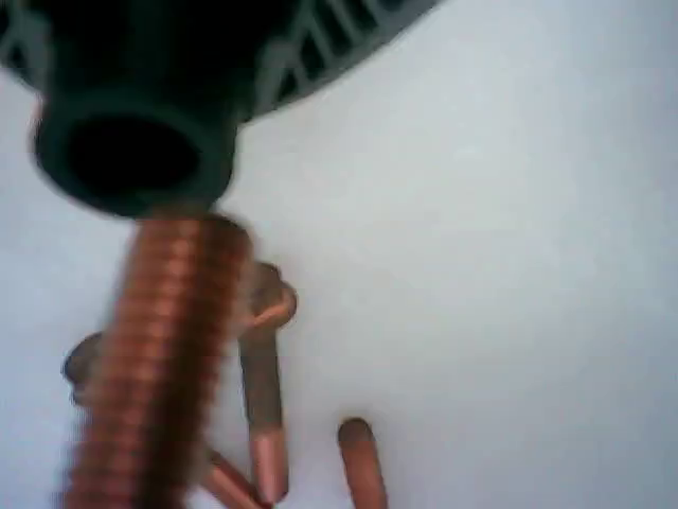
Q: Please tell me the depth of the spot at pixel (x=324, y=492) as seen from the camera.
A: 19.1 cm
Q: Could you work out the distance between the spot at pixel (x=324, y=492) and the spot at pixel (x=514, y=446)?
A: 8.0 cm
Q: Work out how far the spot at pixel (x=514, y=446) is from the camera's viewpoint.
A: 20.0 cm
